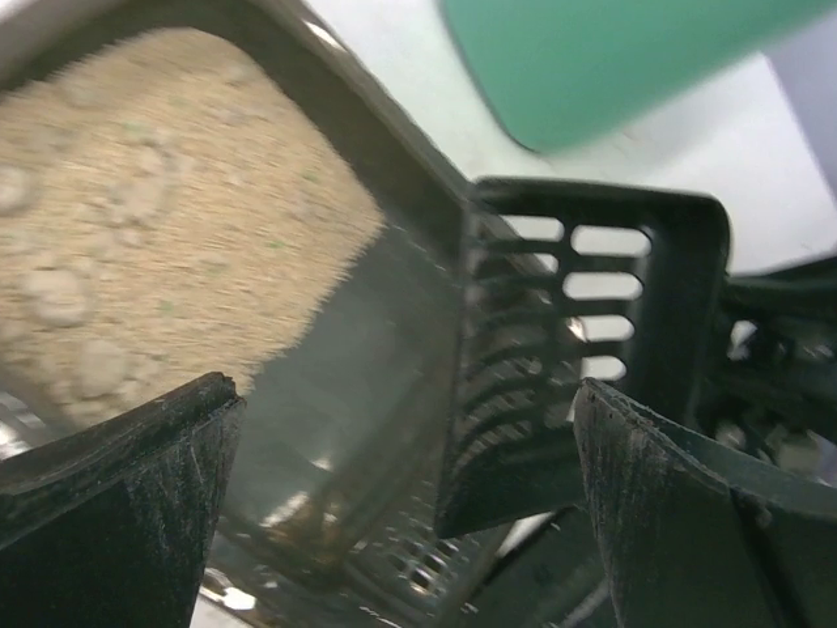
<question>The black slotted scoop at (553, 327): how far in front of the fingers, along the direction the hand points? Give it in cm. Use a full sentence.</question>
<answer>For the fingertips to be even with the black slotted scoop at (553, 327), the arm must advance 3.8 cm.</answer>
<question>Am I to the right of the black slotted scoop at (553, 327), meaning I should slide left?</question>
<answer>no</answer>
